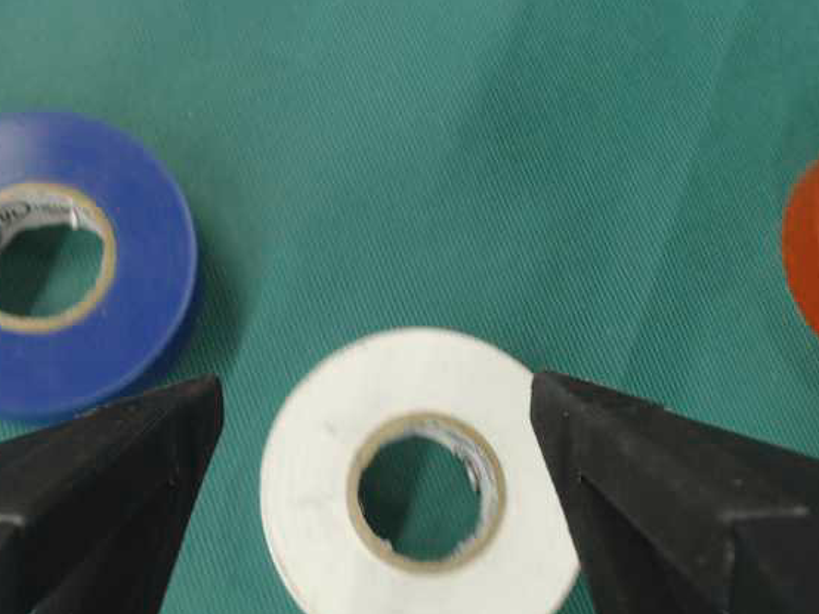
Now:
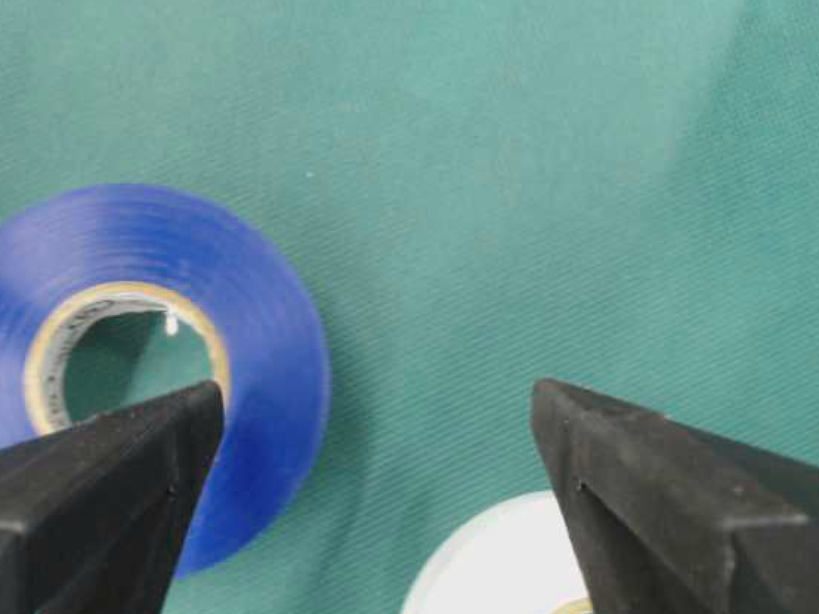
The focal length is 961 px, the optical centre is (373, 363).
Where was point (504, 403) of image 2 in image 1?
[351, 284]
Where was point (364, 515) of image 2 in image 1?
[237, 373]
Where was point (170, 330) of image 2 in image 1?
[75, 222]
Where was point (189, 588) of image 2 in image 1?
hidden
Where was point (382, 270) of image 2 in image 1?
[249, 183]
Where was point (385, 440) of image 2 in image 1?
[253, 314]
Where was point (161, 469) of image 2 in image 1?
on the gripper
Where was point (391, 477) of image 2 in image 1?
[258, 342]
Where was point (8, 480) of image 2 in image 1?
on the gripper
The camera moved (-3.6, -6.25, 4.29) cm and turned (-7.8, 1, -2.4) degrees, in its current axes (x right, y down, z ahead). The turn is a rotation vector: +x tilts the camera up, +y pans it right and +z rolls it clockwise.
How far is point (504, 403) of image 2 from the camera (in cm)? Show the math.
Same point in image 1: (351, 284)
Lens distortion: small
Without the rotation = (351, 284) rotated by (7.8, -1, 2.4) degrees = (340, 149)
Disparity in y = 149 - 403 = -254 px
Pixels from centre = 149 - 363 = -214 px
Depth = (focal length · move down - pixels from centre · move ahead) / disparity = (961 · (-6.25) - (-214) · 4.29) / (-254) = (-6006.25 - (-918.06)) / (-254) = -5088.19 / (-254) = 20.0 cm
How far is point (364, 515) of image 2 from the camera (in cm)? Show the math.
Same point in image 1: (237, 373)
Lens distortion: small
Without the rotation = (237, 373) rotated by (7.8, -1, 2.4) degrees = (221, 235)
Disparity in y = 235 - 515 = -280 px
Pixels from centre = 235 - 363 = -128 px
Depth = (focal length · move down - pixels from centre · move ahead) / disparity = (961 · (-6.25) - (-128) · 4.29) / (-280) = (-6006.25 - (-549.12)) / (-280) = -5457.13 / (-280) = 19.5 cm
